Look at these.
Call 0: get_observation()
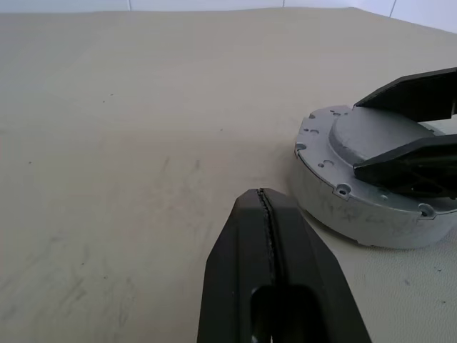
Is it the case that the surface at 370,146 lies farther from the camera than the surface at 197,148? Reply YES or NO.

NO

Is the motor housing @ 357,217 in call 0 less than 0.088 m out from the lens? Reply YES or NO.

NO

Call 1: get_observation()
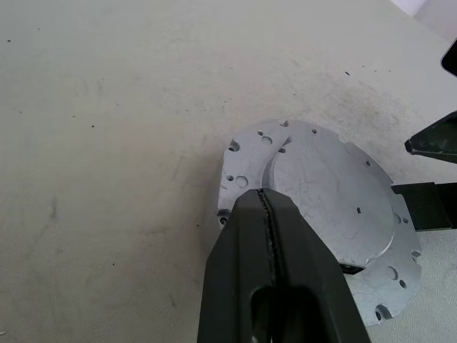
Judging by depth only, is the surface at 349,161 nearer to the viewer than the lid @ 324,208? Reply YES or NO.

NO

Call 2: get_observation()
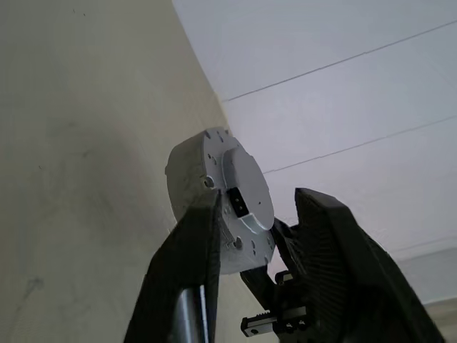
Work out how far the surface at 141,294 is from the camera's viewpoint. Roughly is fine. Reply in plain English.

The surface at 141,294 sits about 0.06 m away.

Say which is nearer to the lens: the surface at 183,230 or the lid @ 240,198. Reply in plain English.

The surface at 183,230 is the nearer one.

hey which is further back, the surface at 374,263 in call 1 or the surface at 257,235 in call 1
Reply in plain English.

The surface at 374,263 in call 1 is more distant.

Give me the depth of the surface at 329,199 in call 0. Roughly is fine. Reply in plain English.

Close to 0.14 m.

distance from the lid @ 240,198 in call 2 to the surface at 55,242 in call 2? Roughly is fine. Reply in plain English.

About 0.11 m apart.

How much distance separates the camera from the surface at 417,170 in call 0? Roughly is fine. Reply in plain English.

Approximately 0.12 m.

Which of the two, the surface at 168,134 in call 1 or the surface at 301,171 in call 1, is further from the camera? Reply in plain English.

The more distant is the surface at 168,134 in call 1.

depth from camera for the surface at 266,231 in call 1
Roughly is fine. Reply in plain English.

It's about 0.07 m away.

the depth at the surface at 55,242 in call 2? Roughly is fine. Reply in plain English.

Somewhere near 0.16 m.

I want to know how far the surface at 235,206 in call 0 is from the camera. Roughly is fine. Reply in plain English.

Roughly 0.08 m.

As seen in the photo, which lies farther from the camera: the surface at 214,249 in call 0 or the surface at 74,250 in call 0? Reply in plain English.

The surface at 74,250 in call 0 is the farther one.

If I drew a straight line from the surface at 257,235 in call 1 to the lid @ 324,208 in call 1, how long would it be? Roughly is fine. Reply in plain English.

It comes to 0.06 m.

